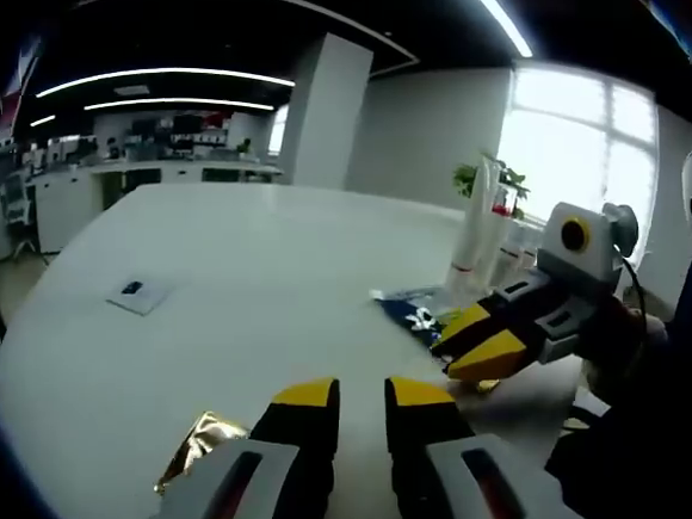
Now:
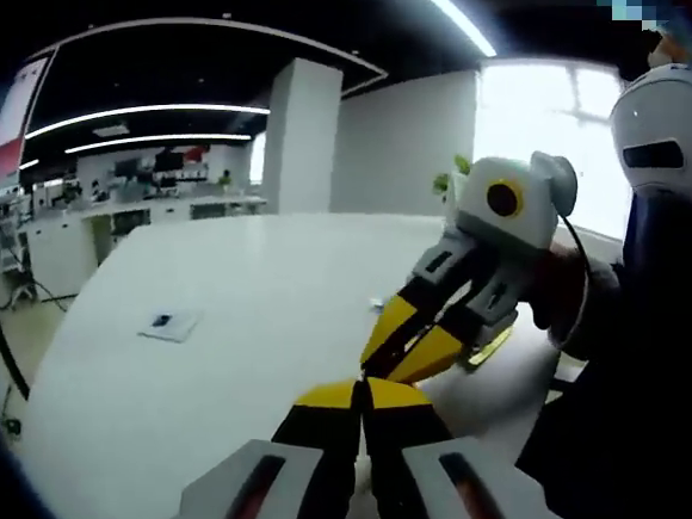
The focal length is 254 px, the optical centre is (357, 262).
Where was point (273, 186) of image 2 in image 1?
[291, 159]
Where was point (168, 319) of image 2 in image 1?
[139, 287]
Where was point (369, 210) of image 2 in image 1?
[384, 194]
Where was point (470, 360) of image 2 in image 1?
[480, 385]
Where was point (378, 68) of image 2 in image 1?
[410, 53]
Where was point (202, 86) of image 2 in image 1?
[227, 52]
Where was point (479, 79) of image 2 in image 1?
[512, 78]
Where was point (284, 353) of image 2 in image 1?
[258, 348]
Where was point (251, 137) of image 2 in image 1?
[274, 108]
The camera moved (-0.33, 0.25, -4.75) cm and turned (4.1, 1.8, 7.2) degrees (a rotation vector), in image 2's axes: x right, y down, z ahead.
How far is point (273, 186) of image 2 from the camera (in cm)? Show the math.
Same point in image 1: (291, 159)
Lens distortion: too large to triangulate
Depth by eye ~ 289.2 cm
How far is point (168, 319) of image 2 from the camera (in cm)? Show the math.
Same point in image 1: (139, 287)
Lens distortion: too large to triangulate
Depth by eye ~ 21.7 cm
